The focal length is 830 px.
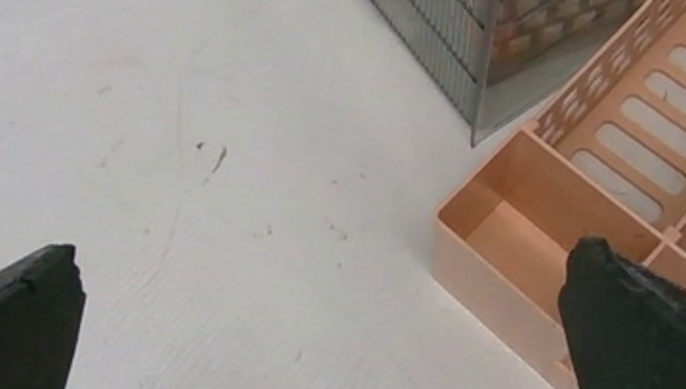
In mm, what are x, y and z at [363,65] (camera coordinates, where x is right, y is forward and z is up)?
(12, 513, 81)

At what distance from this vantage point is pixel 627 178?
1.530 ft

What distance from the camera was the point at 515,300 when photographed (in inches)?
14.51

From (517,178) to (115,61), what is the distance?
0.268 meters

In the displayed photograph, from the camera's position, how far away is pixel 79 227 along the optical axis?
483 mm

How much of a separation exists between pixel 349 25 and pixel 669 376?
442 millimetres

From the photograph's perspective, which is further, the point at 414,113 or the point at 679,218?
the point at 414,113

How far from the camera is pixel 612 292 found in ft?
0.412

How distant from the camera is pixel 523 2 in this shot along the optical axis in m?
0.373

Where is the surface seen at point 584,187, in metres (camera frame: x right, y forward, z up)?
(0.112, 0.383, 0.003)

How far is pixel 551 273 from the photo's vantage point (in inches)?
17.67

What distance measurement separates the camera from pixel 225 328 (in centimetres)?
45.3

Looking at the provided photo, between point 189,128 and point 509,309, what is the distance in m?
0.228

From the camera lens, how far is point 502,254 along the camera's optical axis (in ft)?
1.490

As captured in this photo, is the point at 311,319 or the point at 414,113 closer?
the point at 311,319

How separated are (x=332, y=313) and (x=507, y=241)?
0.105m

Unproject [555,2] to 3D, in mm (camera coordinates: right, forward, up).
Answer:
(102, 394, 93)

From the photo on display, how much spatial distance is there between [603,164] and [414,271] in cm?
12.5

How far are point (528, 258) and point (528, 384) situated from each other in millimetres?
67

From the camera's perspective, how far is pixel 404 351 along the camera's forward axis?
1.448ft
